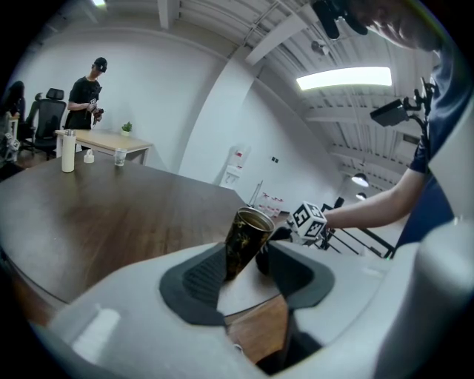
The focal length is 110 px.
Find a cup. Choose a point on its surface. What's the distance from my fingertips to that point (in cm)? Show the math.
Where the fingertips would meet: pixel (247, 238), depth ≈ 11.0 cm
Cup: pixel (244, 240), depth ≈ 20.1 cm
Forward = object depth - fingertip depth = 20.1 - 11.0 = 9.1 cm
Right of the fingertips ≈ 0.2 cm
Down from the fingertips ≈ 4.8 cm
Straight-line distance = sqrt(forward^2 + right^2 + down^2) = sqrt(9.1^2 + 0.2^2 + 4.8^2) = 10.3 cm
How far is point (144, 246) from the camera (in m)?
0.195
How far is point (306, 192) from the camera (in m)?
3.204
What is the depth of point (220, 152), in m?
1.732
